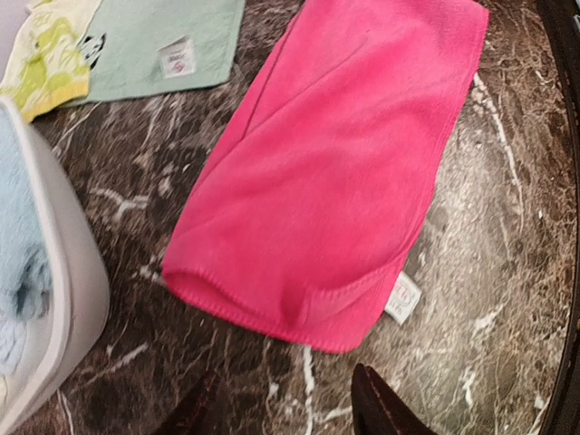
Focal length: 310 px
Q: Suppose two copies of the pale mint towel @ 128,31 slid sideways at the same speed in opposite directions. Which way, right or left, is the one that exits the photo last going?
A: Right.
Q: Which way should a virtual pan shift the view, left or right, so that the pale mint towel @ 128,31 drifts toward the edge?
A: Right.
